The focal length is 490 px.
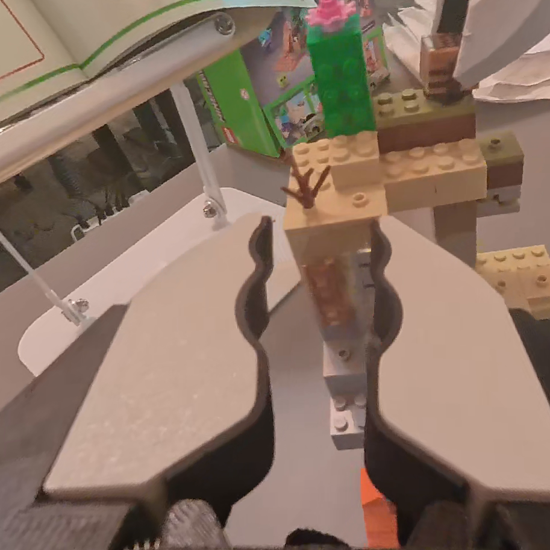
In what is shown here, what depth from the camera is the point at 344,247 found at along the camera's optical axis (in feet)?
0.494

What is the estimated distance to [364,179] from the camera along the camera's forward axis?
15.1 centimetres

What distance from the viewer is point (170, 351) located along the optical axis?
8.5cm

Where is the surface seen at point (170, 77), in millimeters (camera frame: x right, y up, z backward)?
(-61, 121, -298)

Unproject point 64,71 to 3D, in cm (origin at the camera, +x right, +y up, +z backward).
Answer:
(-10.6, 10.5, -25.8)

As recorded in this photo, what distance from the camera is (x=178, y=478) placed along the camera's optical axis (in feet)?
0.217

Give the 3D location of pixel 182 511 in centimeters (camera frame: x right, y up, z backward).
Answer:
(-1.1, -2.8, -6.1)

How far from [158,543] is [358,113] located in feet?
0.412

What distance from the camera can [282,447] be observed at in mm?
283

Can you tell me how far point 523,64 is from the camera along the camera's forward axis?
0.445 meters

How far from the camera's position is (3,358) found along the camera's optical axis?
0.403m

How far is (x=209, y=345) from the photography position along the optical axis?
0.086 metres

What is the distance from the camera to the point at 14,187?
219.5 cm

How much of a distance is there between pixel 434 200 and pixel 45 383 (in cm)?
12.3
